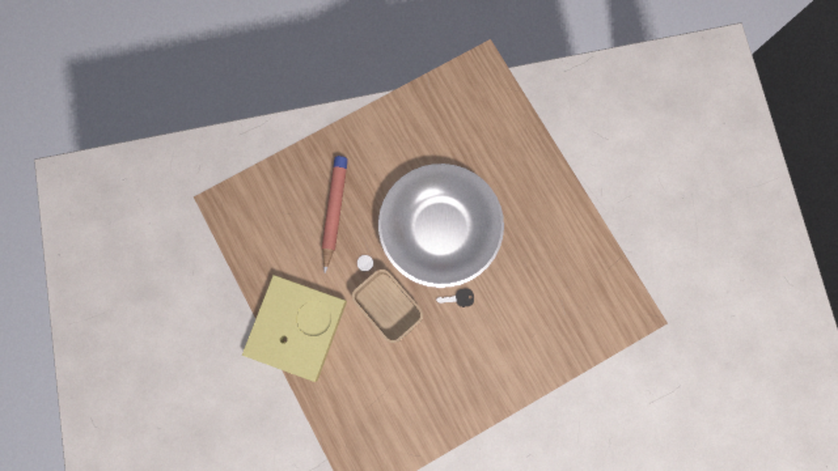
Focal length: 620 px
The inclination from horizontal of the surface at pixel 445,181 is 41°.
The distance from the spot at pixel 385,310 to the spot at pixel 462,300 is 8.8 centimetres.
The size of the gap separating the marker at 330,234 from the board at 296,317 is 2.2 centimetres.
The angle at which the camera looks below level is 80°.
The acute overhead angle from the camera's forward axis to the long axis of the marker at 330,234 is 9°.
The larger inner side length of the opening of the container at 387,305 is 6.9 centimetres.
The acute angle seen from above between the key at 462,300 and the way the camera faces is 88°.
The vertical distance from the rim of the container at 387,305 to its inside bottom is 2.5 centimetres.
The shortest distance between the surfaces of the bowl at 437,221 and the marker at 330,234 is 5.1 centimetres.
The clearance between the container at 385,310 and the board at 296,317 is 0.9 centimetres.
